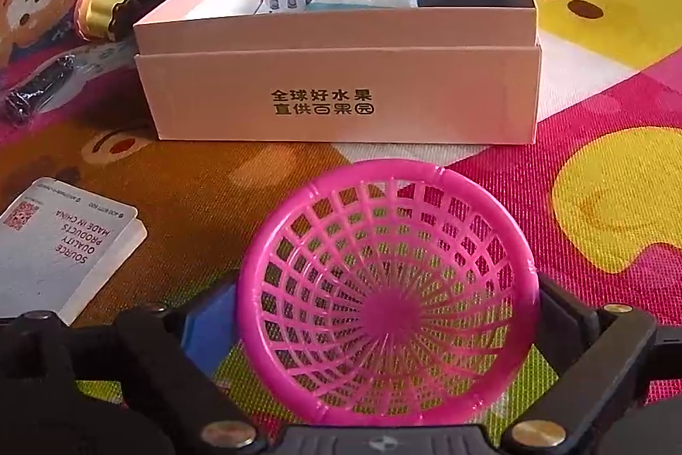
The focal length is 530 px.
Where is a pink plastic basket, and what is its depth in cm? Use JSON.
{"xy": [383, 300], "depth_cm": 13.2}
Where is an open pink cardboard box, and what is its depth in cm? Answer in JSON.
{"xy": [334, 95], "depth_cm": 24.4}
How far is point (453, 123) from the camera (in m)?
0.245
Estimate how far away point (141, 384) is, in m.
0.070
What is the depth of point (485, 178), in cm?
23.1
